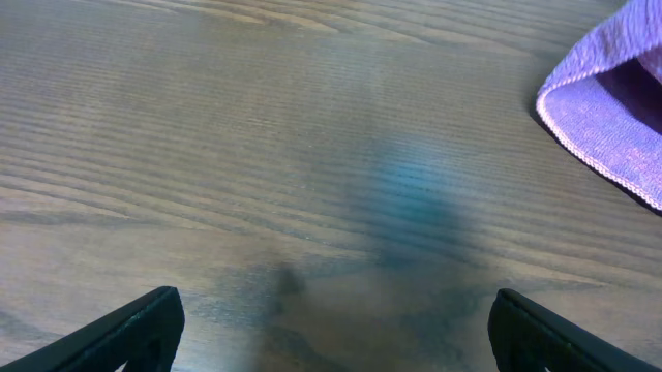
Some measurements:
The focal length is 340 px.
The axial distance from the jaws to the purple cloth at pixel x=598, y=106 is 169 mm.
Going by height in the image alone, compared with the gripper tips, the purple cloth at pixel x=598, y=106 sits higher.
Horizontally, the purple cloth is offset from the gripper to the right.
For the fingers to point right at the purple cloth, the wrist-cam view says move up.
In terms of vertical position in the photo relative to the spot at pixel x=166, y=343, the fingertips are further up.
